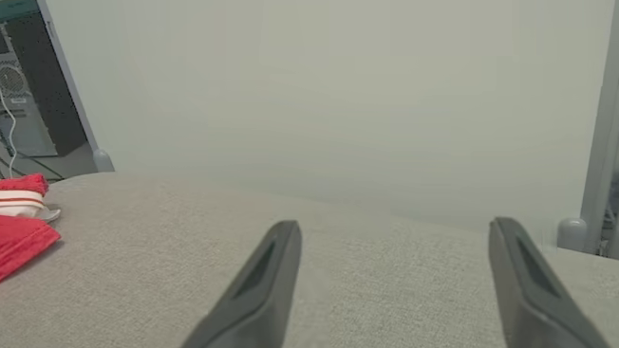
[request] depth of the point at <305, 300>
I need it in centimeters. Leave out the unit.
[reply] 34.5
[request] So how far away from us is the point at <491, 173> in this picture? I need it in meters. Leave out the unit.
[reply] 0.650
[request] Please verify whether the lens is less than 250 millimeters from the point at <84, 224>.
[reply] no
